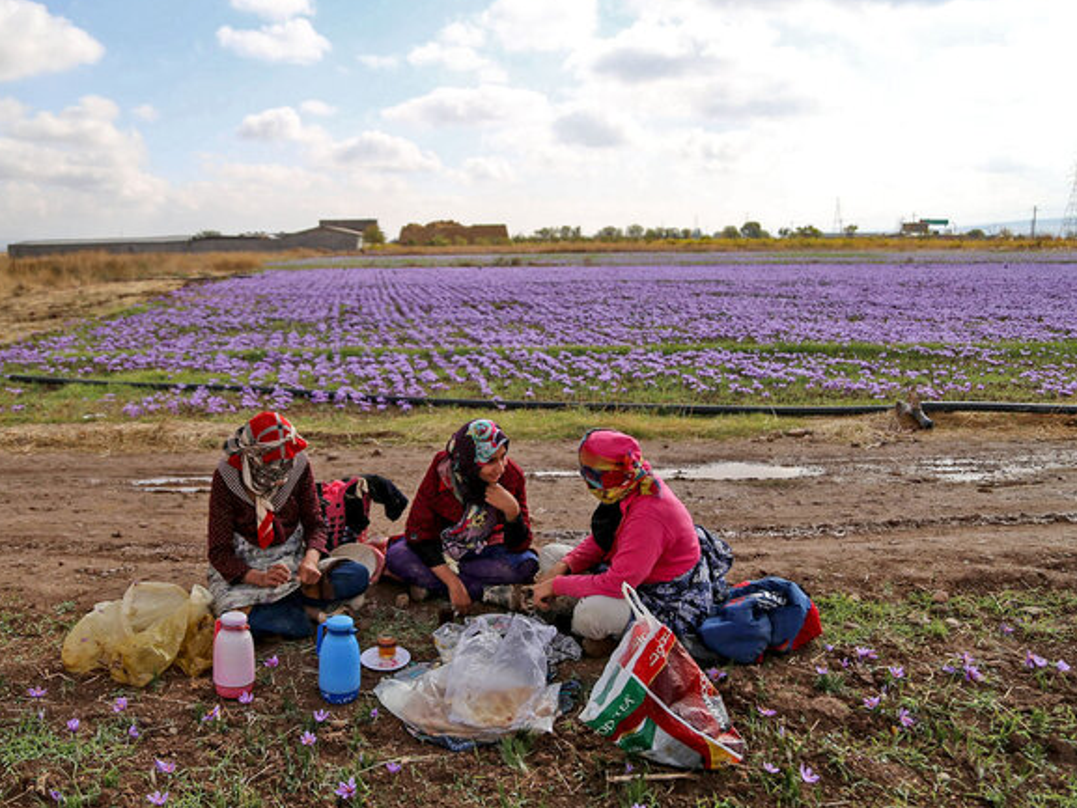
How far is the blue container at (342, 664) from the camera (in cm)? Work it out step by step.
Edges: (338, 614), (340, 704)
Actual size ≈ 39.3 cm
Apparent size = √((340 − 338)² + (704 − 614)²) = 90 px
Focal length ≈ 790 px
Depth = focal length × actual size ÷ apparent size = 790 × 39.3 ÷ 90 = 345.0 cm
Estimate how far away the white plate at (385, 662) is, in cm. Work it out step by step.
Edges: (360, 658), (411, 658)
Actual size ≈ 24.1 cm
Apparent size = 411 − 360 = 51 px
Depth = focal length × actual size ÷ apparent size = 790 × 24.1 ÷ 51 = 373.3 cm
